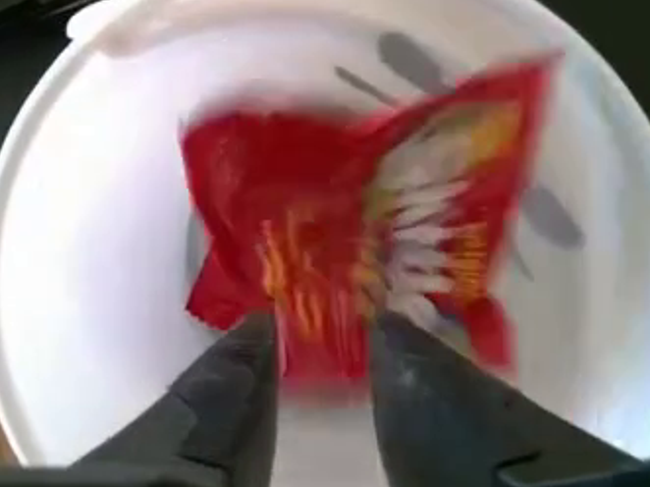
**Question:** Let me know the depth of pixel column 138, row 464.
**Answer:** About 5.7 cm

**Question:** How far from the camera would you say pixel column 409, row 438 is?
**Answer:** About 8.3 cm

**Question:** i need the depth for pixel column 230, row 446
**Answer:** About 6.2 cm

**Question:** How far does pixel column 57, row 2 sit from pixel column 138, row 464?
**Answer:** About 22.5 cm

